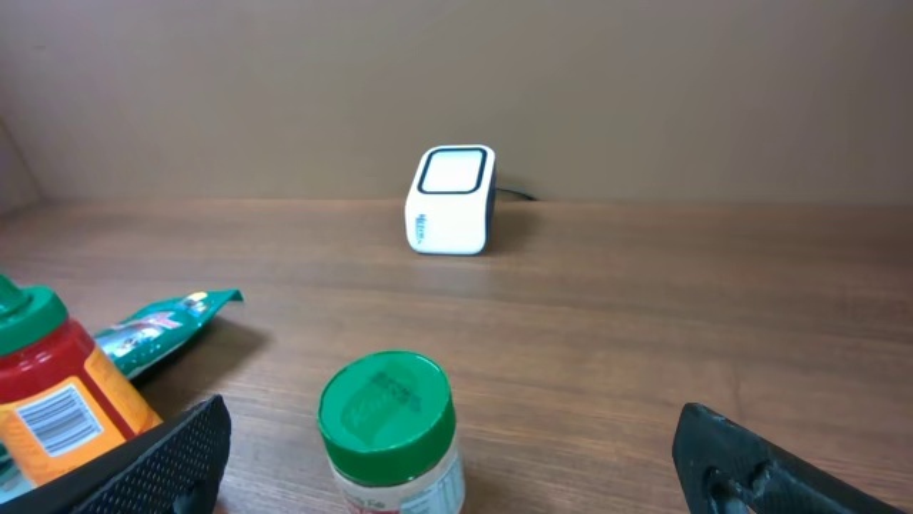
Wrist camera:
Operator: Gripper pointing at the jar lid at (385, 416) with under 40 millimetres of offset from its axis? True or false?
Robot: False
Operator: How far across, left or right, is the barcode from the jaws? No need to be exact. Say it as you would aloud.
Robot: Left: one hundred ninety-seven millimetres
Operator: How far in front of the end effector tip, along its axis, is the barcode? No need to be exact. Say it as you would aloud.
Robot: One hundred one millimetres
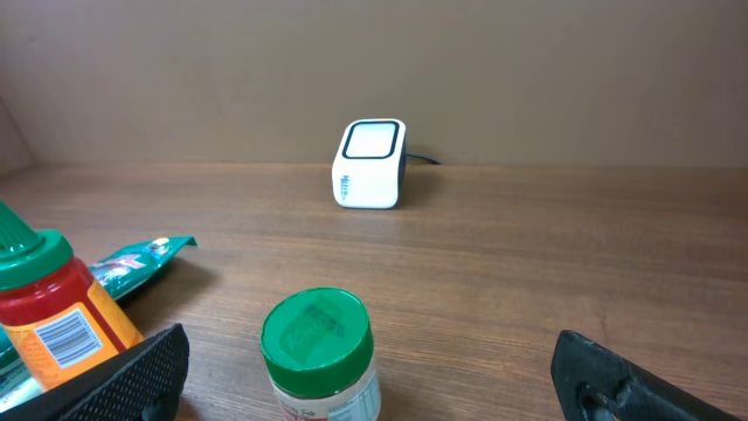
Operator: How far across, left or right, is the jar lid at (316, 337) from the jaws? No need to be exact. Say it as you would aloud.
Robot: Left: thirty-one millimetres
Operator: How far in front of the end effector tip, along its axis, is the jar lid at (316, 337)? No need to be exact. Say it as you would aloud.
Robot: Ninety-four millimetres
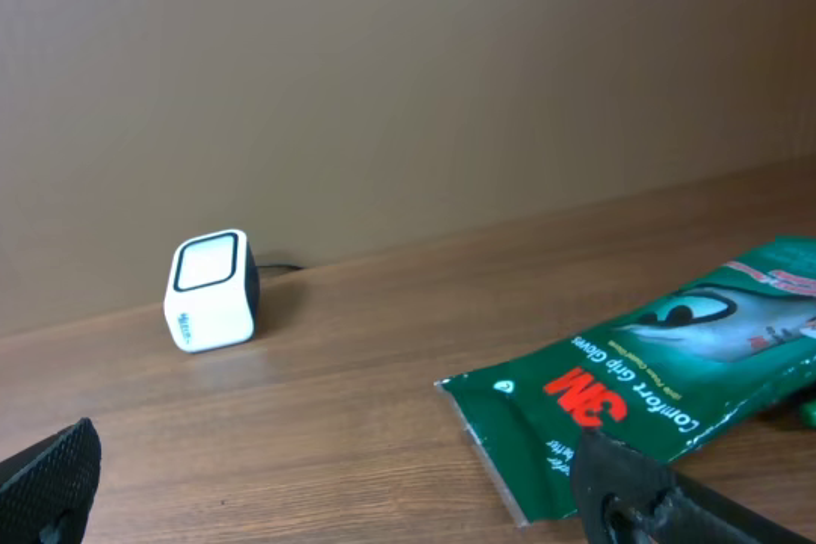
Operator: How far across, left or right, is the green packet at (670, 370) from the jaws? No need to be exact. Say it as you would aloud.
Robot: Right: two hundred seven millimetres
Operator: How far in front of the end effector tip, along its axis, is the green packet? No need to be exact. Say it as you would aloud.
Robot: One hundred seventy-nine millimetres
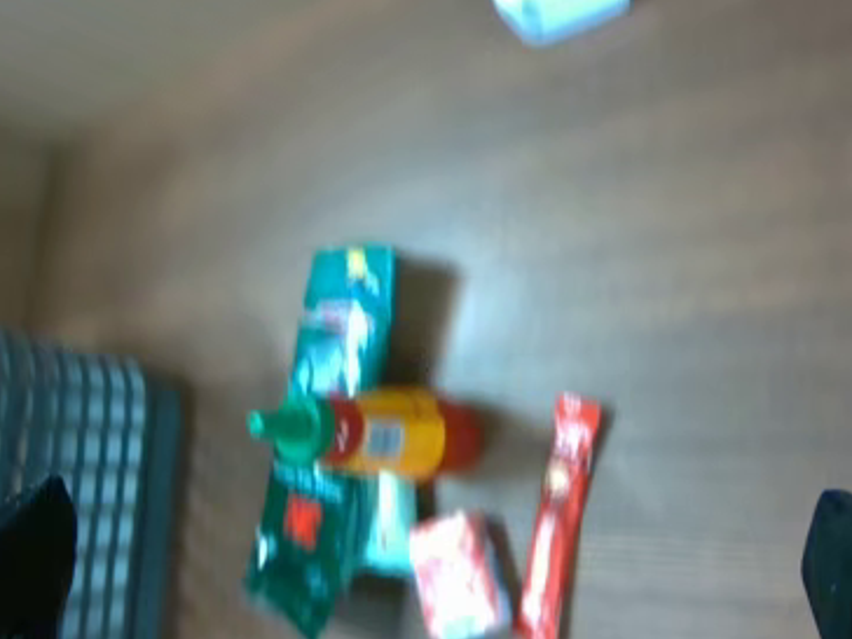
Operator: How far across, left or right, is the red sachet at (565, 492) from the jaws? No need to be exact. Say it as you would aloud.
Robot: Right: seventy-seven millimetres
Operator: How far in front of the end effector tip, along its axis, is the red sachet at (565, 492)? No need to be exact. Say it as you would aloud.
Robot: Three hundred three millimetres
